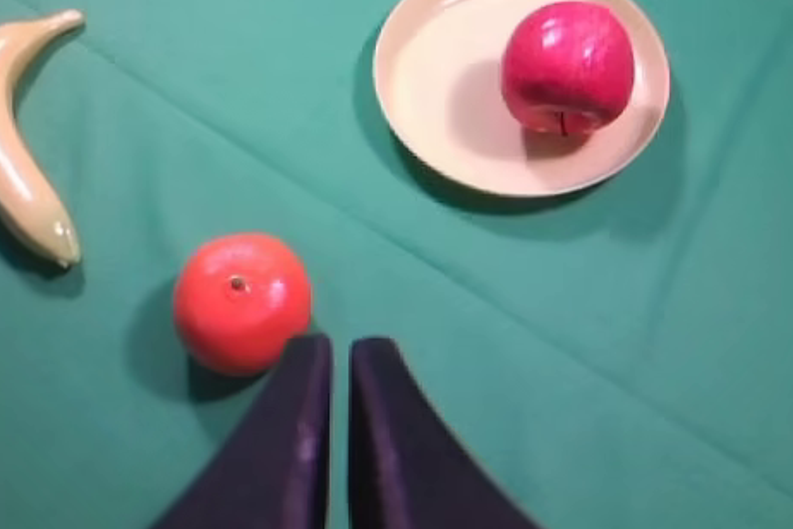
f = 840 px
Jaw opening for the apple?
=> 7.0 centimeters
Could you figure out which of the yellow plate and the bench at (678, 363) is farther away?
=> the yellow plate
